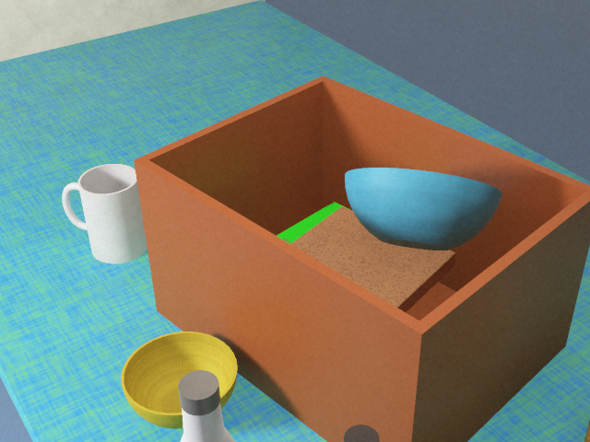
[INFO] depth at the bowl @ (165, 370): 918 mm
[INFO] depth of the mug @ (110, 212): 1057 mm
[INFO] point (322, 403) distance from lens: 825 mm
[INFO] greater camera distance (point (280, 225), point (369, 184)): Point (280, 225)
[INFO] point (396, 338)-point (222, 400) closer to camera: Point (396, 338)
